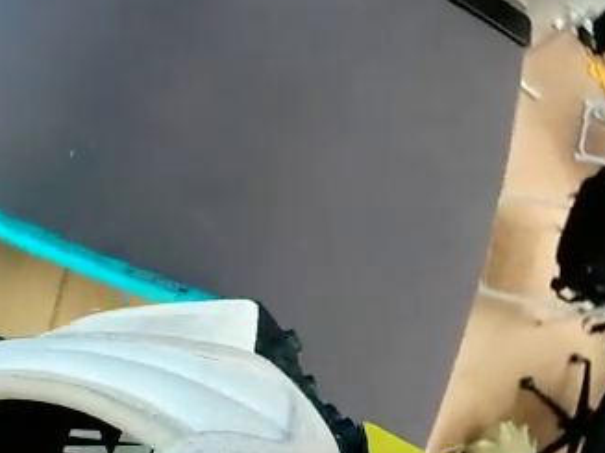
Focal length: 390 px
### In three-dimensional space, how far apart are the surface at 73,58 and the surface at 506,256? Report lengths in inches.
57.2 inches

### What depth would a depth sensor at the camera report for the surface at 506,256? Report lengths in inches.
52.8 inches

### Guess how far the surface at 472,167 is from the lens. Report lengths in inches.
18.3 inches

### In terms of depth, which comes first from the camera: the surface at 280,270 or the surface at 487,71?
The surface at 280,270

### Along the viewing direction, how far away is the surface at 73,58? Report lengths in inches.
14.9 inches

